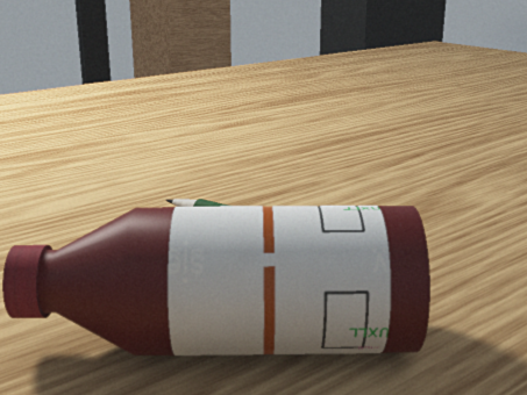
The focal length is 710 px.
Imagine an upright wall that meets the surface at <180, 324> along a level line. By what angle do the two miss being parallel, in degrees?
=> About 7 deg.
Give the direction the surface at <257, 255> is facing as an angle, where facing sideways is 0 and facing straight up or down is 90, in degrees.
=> About 44 deg.
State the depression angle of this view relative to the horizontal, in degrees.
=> About 20 deg.
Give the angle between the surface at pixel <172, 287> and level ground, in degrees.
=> About 70 deg.
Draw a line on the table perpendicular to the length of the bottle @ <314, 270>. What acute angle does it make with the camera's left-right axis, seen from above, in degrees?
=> About 89 deg.
